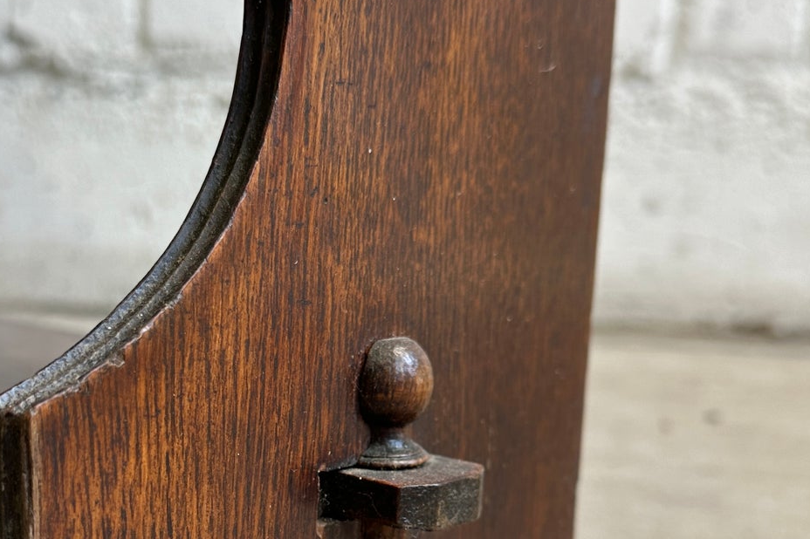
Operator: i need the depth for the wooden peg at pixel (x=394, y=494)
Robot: Approx. 48.6 centimeters.
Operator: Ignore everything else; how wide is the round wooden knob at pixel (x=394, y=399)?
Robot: Approx. 1.6 centimeters.
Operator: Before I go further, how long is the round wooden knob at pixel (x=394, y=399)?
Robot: Approx. 3.1 centimeters.
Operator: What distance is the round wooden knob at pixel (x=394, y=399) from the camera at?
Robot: Approx. 50.1 centimeters.
